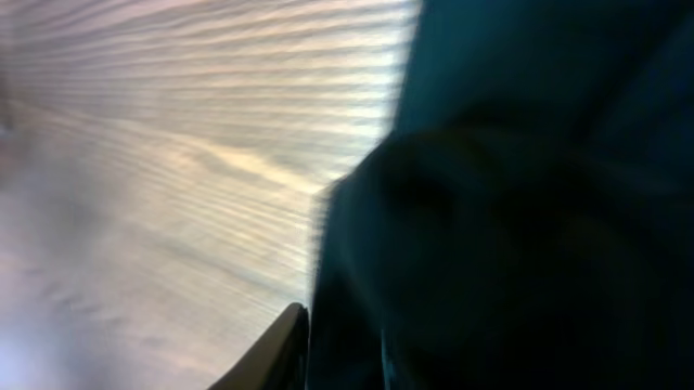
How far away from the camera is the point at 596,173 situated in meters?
0.119

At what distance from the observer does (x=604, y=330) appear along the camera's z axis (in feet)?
0.424

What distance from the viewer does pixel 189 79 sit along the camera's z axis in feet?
0.639

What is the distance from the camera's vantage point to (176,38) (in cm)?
19.2

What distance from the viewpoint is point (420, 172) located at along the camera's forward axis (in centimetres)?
13.6

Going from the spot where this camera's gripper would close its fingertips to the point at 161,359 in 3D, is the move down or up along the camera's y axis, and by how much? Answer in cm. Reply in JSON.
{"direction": "down", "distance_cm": 9.6}

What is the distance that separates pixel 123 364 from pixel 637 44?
1.308 feet

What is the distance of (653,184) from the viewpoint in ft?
0.372

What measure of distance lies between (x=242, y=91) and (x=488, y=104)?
0.392 feet

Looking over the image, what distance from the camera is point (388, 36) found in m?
0.144

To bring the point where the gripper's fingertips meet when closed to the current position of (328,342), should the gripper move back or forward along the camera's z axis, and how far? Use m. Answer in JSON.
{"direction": "back", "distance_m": 0.026}

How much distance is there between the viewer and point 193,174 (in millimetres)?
211

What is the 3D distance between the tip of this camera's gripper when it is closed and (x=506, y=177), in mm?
81

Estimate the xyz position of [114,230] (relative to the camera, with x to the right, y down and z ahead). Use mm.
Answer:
(-172, 27, 262)

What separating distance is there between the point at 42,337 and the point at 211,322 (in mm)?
270

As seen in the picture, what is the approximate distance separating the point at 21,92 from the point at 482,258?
1.149 ft

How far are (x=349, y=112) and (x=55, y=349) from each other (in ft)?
1.356

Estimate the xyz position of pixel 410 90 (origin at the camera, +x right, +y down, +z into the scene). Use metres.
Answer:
(0.027, -0.042, 0.142)

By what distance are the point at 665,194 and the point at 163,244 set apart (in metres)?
0.263

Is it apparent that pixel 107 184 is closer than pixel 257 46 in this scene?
No

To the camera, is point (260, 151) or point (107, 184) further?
point (107, 184)

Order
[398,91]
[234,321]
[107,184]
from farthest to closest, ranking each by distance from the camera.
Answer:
1. [107,184]
2. [234,321]
3. [398,91]

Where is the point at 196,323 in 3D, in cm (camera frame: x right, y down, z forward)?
(-10.3, 9.1, 24.5)

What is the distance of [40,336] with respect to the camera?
1.211 ft

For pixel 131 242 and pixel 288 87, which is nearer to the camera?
pixel 288 87

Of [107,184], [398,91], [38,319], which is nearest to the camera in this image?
[398,91]

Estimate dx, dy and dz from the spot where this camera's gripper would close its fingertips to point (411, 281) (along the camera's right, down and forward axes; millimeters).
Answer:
(28, 1, 48)
